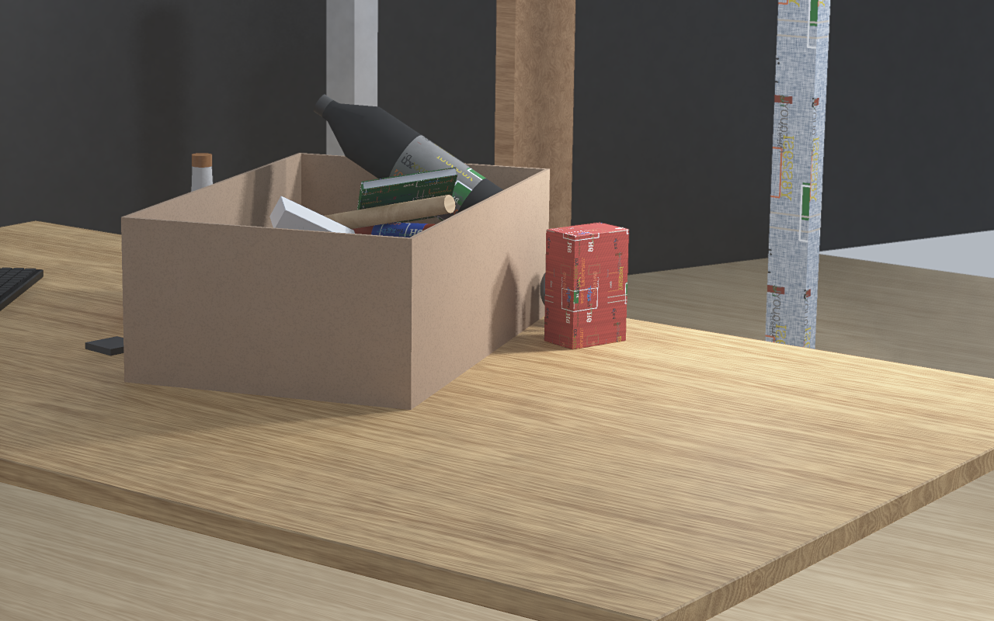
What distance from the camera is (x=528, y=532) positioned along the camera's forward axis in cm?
250.1

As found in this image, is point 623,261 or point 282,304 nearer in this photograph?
point 282,304

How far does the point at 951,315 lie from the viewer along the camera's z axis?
7.117 meters

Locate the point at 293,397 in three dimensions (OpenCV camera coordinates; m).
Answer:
(-0.262, 0.112, 3.036)

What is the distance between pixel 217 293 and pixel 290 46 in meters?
3.848

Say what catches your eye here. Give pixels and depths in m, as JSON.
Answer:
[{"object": "box", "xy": [585, 285], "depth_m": 3.315}, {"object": "tile", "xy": [106, 345], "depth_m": 3.266}]

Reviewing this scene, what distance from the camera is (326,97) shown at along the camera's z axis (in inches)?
136.56

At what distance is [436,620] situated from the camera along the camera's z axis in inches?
175.00

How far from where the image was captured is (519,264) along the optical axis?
3.392 meters

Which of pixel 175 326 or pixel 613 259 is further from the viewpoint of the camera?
pixel 613 259

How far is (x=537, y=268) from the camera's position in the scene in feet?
11.420

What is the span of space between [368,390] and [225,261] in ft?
0.814

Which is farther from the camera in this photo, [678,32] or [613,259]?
[678,32]

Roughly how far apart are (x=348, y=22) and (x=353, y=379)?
113.23 inches

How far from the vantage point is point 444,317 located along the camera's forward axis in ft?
10.128

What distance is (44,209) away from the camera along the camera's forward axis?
21.274 feet

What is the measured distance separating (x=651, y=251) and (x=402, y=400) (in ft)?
15.556

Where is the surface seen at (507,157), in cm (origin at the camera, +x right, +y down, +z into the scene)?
(2.5, -36.4, 564.3)
